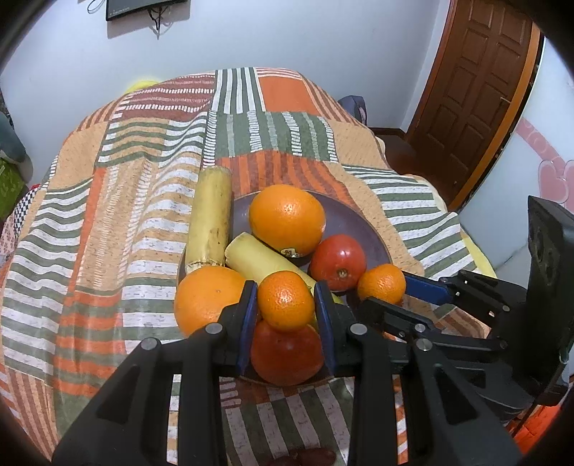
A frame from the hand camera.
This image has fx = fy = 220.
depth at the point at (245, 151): 0.294 meters
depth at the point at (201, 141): 0.282 meters
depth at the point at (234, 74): 0.424 meters
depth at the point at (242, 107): 0.360 meters
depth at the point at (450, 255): 0.229 meters
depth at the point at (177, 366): 0.062 meters
